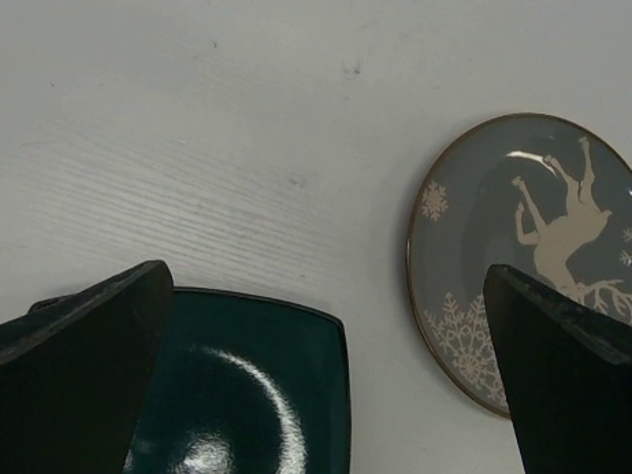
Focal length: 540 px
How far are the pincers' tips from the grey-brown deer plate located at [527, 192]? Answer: 275 millimetres
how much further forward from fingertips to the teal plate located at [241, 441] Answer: 6 millimetres
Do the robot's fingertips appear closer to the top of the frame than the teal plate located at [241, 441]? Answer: yes
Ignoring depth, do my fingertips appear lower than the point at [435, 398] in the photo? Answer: no
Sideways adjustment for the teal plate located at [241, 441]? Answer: left 52 millimetres
